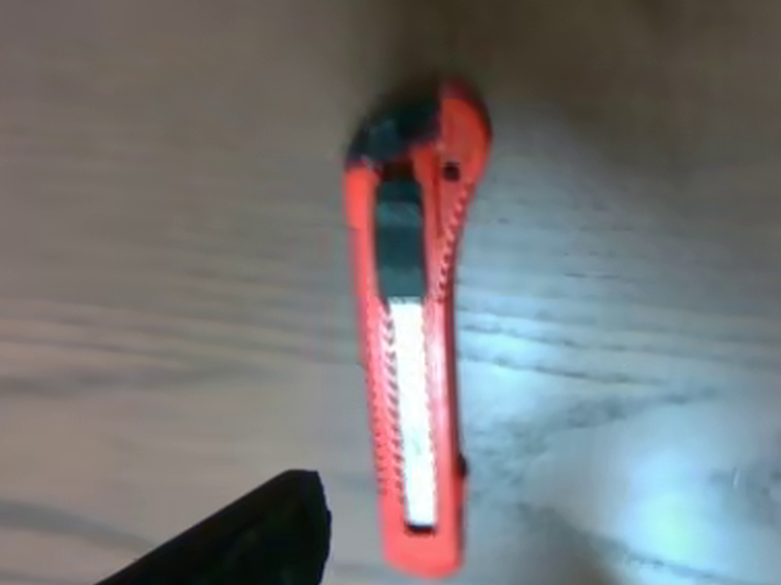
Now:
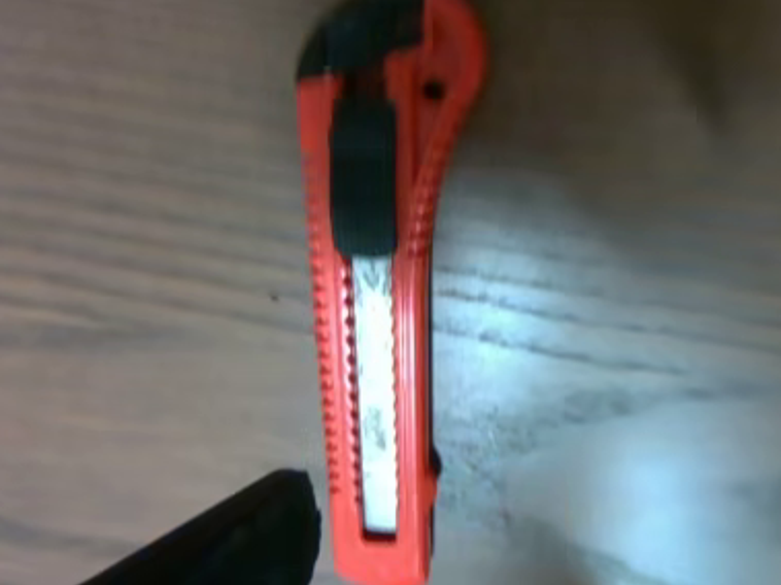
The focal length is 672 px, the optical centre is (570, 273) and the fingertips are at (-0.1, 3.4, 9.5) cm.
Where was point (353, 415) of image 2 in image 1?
[395, 429]
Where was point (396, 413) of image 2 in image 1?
[432, 426]
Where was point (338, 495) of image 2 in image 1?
[385, 496]
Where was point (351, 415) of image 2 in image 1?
[393, 429]
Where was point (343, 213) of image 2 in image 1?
[383, 269]
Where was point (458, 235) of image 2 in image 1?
[473, 281]
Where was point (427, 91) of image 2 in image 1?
[446, 173]
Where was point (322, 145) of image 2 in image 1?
[366, 217]
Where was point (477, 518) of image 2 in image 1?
[499, 510]
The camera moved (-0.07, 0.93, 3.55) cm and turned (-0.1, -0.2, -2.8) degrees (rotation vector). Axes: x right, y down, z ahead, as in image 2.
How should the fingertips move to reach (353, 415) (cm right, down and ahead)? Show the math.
In image 1: (395, 429)
Lens distortion: small
Corrected for the turn = (395, 429) rotated by (0.1, 0.2, 2.8) degrees = (390, 419)
Shift in x = 390 - 353 = 37 px
Pixels from centre = 390 - 570 = -180 px
Depth = (focal length * move right - pixels from centre * move ahead) / shift = (672 * (-0.07) - (-180) * 3.55) / 37 = (-47.04 - (-639)) / 37 = 591.96 / 37 = 16.0 cm
Right of the camera = (x - centre x) * depth / focal length = (353 - 570) * 16.0 / 672 = -5.2 cm
Down from the camera = (y - centre y) * depth / focal length = (415 - 273) * 16.0 / 672 = 3.4 cm
Offset = (right, down, depth) - fingertips = (-5.2, 3.4, 16.0) - (-0.1, 3.4, 9.5) = (-5.1, 0.0, 6.5) cm
Between the fingers? no
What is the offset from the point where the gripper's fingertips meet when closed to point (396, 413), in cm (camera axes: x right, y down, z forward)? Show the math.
In image 1: (432, 426)
Lens distortion: small
Corrected for the turn = (432, 426) rotated by (0.1, 0.2, 2.8) degrees = (427, 418)
Shift in x = 427 - 396 = 31 px
Pixels from centre = 427 - 570 = -143 px
Depth = (focal length * move right - pixels from centre * move ahead) / shift = (672 * (-0.07) - (-143) * 3.55) / 31 = (-47.04 - (-507.65)) / 31 = 460.61 / 31 = 14.9 cm
Right of the camera = (x - centre x) * depth / focal length = (396 - 570) * 14.9 / 672 = -3.9 cm
Down from the camera = (y - centre y) * depth / focal length = (413 - 273) * 14.9 / 672 = 3.1 cm
Offset = (right, down, depth) - fingertips = (-3.9, 3.1, 14.9) - (-0.1, 3.4, 9.5) = (-3.8, -0.3, 5.4) cm
Between the fingers? no
